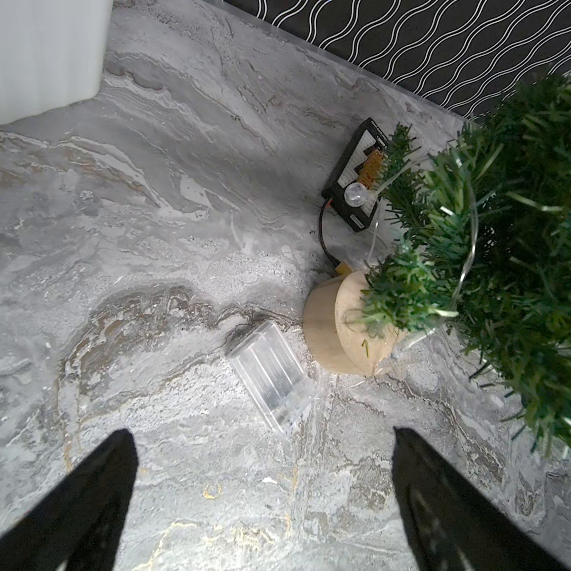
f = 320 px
the translucent battery box aperture needed (inches) = 2.0
longest side of the translucent battery box (inches) = 3.2
